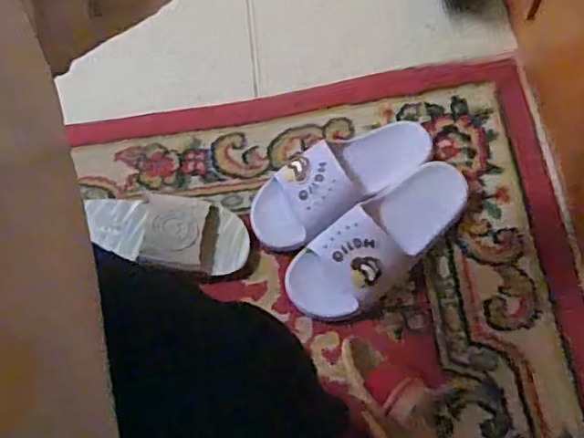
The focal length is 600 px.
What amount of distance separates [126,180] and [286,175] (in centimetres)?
24.6

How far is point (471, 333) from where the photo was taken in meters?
0.744

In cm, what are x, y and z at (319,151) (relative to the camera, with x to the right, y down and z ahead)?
(3.6, -8.7, 77.8)

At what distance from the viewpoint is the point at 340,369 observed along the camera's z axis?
0.740 meters

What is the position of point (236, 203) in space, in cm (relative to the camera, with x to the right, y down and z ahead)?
(-7.8, -2.2, 84.3)

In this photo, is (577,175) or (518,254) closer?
(518,254)

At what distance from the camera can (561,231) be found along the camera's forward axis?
764 millimetres

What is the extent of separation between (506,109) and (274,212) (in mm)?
355

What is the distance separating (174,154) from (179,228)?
0.143 meters

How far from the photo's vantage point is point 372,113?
2.834ft

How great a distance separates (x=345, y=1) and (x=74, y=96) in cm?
44.8

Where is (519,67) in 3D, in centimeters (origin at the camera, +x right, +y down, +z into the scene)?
(32.3, -21.4, 85.0)

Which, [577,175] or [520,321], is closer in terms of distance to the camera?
[520,321]

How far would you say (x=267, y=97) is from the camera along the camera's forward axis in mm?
904

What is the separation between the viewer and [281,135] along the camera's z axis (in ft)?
2.862

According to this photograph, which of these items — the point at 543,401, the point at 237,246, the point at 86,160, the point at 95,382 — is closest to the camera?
the point at 95,382

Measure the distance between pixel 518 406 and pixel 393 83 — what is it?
1.535 ft

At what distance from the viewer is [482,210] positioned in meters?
0.804

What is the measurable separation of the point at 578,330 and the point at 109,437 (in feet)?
1.997

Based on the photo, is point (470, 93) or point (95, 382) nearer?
point (95, 382)

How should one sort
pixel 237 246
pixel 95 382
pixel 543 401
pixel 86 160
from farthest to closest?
pixel 86 160, pixel 237 246, pixel 543 401, pixel 95 382

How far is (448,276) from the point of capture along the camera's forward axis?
0.781 metres

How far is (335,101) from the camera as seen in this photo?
881 mm
